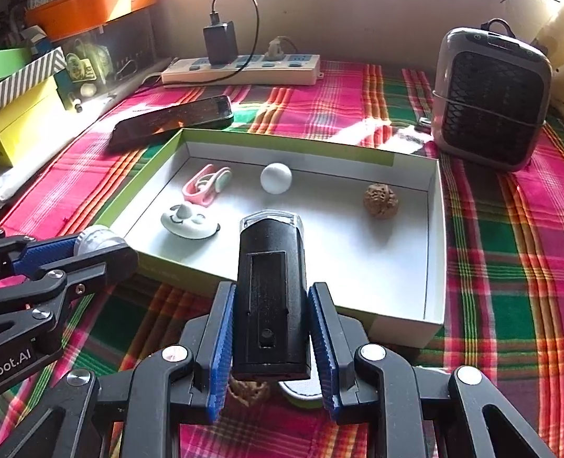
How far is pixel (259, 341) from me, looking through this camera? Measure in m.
0.102

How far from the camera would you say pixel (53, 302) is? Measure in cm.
9.7

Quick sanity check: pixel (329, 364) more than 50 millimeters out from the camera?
Yep.

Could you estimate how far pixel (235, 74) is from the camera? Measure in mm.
435

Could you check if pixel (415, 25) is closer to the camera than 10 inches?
Nope.

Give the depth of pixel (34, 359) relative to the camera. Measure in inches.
3.1

